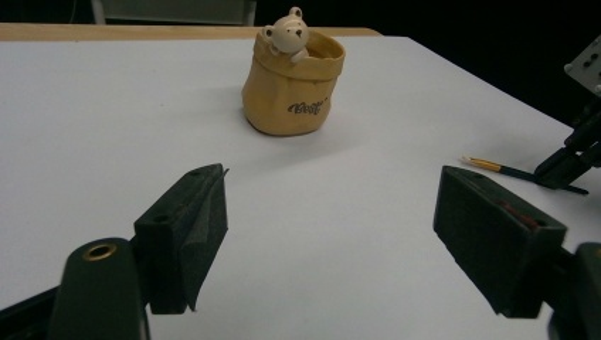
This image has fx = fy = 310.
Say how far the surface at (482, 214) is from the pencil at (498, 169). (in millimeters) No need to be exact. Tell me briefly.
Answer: approx 300 millimeters
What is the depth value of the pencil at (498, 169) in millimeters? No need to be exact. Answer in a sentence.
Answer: I'd say 328 millimeters.
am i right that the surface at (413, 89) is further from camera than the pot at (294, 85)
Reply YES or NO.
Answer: YES
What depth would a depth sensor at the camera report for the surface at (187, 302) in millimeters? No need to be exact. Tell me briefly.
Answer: About 71 millimeters from the camera.
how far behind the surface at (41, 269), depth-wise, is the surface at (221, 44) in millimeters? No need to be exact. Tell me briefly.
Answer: Just about 269 millimeters.
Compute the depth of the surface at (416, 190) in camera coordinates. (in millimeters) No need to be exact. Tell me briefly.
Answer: About 277 millimeters from the camera.
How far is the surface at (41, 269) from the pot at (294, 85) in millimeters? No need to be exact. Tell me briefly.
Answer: Approximately 199 millimeters.
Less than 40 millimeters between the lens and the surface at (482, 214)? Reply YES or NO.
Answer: NO
